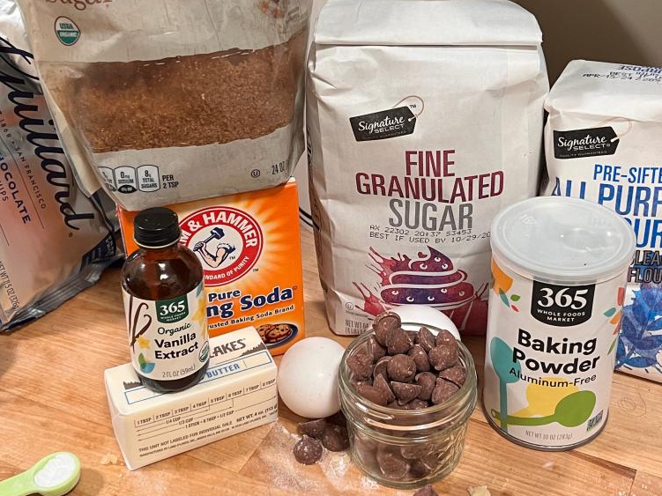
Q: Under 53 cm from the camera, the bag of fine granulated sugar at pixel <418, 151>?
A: no
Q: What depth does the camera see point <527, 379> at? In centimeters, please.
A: 72.5
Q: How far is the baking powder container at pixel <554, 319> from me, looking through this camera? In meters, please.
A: 0.702
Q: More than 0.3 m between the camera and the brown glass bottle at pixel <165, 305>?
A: yes
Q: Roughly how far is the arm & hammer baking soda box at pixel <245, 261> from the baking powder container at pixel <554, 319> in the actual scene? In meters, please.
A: 0.185
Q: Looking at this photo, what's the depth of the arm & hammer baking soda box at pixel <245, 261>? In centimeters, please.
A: 77.9
